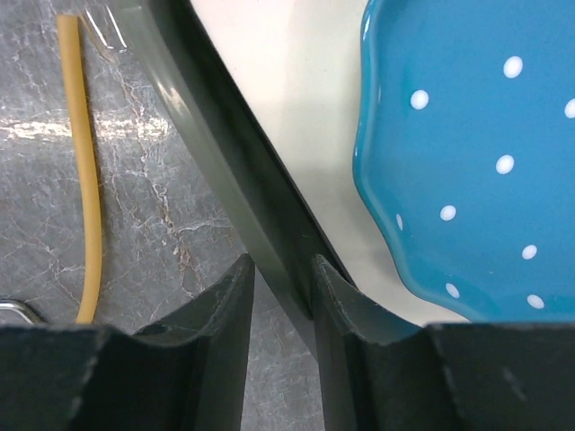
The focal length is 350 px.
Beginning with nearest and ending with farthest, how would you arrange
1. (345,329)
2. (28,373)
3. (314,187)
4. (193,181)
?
1. (28,373)
2. (345,329)
3. (314,187)
4. (193,181)

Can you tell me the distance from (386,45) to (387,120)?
0.083ft

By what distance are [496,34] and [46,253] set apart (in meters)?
0.218

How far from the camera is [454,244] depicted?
150 mm

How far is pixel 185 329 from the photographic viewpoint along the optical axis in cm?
7.5

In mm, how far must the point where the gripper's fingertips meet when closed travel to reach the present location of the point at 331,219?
30

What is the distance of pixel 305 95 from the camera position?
5.30 inches

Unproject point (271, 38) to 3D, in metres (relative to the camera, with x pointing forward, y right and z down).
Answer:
(0.124, -0.005, -0.063)

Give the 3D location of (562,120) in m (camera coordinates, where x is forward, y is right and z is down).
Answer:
(0.140, 0.112, -0.039)

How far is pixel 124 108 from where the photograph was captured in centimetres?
15.6

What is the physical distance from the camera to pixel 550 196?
0.151 m

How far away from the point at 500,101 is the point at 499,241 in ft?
0.197

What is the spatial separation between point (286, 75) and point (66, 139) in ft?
0.341

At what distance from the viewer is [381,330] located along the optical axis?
7.1 centimetres

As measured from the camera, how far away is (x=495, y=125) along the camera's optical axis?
13.6cm

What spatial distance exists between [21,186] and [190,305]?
4.89 inches

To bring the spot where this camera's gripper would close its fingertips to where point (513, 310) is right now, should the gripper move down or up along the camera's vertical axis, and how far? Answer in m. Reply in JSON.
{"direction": "down", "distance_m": 0.022}

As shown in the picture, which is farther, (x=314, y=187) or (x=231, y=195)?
(x=314, y=187)

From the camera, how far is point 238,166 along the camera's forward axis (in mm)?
127

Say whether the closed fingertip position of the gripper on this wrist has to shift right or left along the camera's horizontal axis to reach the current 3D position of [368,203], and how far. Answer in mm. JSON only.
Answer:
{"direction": "right", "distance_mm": 32}

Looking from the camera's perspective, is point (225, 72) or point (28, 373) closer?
point (28, 373)

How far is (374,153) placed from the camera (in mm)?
127

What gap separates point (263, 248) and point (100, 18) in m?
0.116

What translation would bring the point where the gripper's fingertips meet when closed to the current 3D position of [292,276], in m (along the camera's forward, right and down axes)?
(-0.012, 0.004, 0.002)

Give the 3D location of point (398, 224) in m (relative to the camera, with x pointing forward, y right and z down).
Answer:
(0.137, 0.044, 0.003)

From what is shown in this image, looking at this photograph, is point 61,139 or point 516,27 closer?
point 516,27

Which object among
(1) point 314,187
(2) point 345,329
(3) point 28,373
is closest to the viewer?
(3) point 28,373
